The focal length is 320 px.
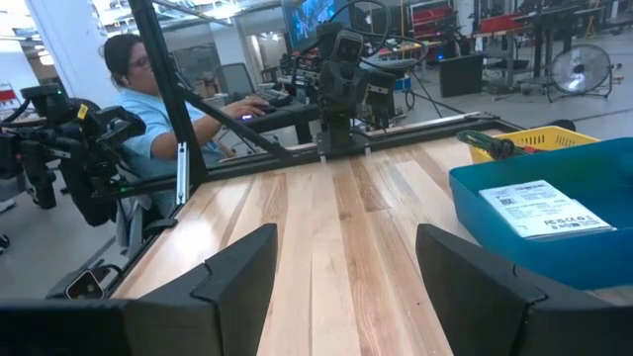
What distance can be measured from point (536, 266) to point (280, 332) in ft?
0.81

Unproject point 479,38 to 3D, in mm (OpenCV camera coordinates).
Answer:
(1991, -1751, 3915)

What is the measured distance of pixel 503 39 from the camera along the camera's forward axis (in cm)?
389.8

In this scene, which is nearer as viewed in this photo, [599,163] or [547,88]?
[599,163]

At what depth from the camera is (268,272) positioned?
0.302ft

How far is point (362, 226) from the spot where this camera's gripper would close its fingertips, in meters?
0.37

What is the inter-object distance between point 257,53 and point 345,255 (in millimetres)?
3354

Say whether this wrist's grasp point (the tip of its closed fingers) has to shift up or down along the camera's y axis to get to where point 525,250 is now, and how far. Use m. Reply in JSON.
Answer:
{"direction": "down", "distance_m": 0.043}

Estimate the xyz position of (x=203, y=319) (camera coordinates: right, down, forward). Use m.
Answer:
(-0.019, 0.023, 0.053)

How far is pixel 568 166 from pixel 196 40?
141.40 inches

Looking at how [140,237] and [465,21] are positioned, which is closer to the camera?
[140,237]

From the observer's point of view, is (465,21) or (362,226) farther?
(465,21)

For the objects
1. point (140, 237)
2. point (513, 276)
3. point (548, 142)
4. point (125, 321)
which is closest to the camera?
point (125, 321)

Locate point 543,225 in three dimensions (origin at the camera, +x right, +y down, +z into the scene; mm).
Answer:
(239, 48, 336)

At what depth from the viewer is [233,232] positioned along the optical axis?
0.53 m

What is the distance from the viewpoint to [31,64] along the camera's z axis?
120.72 inches

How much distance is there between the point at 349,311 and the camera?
328 millimetres

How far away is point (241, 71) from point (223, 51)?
53.3 cm

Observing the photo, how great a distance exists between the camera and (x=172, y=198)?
31.56 inches

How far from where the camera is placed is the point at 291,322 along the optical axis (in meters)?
0.33

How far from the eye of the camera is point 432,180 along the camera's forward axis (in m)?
0.57

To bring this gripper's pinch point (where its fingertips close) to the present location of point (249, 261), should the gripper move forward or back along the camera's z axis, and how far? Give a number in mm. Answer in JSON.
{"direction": "back", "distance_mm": 34}

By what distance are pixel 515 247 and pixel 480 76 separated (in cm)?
446.4

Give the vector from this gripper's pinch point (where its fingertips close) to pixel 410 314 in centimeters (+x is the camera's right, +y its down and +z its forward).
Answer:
(8.0, 11.1, 19.9)

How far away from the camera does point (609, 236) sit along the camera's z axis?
27.0 cm

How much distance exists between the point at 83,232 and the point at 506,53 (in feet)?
16.24

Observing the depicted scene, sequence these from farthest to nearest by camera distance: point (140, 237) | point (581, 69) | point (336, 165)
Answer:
point (581, 69)
point (336, 165)
point (140, 237)
